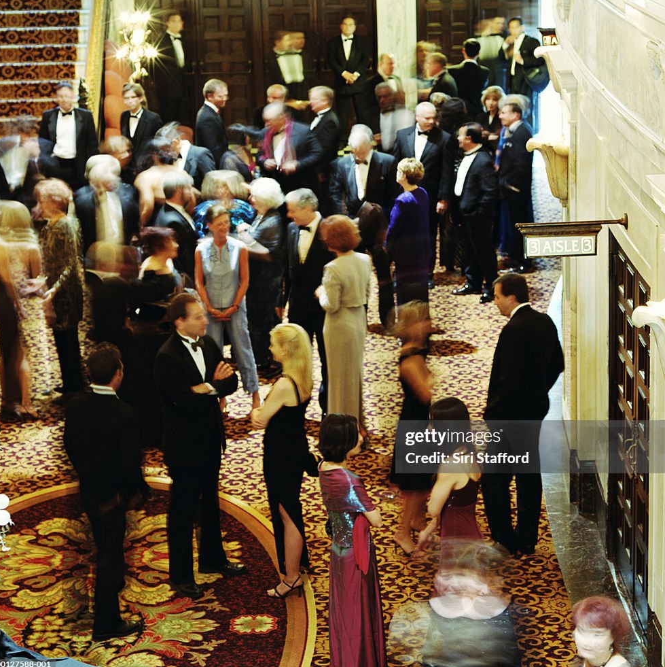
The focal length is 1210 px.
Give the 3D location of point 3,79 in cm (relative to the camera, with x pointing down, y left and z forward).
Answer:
(-335, 433, 1596)

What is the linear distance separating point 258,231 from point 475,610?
455 centimetres

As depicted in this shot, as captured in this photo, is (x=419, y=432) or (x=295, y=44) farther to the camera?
(x=295, y=44)

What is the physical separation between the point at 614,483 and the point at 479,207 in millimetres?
4798

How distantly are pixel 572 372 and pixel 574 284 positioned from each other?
616mm

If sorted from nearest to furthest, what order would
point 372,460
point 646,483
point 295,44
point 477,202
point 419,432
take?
point 646,483, point 419,432, point 372,460, point 477,202, point 295,44

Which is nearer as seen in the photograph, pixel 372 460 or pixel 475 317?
pixel 372 460

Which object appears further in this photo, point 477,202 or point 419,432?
point 477,202

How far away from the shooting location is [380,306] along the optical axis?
1120cm

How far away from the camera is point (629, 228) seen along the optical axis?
635 centimetres

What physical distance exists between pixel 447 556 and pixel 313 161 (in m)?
6.62

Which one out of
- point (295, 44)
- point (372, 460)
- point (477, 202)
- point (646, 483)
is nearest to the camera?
point (646, 483)

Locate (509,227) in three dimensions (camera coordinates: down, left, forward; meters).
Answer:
(-1.12, -1.86, 12.80)

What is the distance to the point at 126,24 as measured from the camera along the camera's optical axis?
1827cm

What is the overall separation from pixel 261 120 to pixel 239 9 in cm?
676

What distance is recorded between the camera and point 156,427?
9021 mm

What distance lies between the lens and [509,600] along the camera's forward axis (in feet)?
22.1

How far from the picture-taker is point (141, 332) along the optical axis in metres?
8.45

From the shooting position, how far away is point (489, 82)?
645 inches

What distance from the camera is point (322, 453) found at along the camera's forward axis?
233 inches

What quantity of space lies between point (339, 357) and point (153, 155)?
10.5 ft

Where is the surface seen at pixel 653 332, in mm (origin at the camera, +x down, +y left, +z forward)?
(-5, -1204, 4559)

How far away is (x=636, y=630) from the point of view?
257 inches
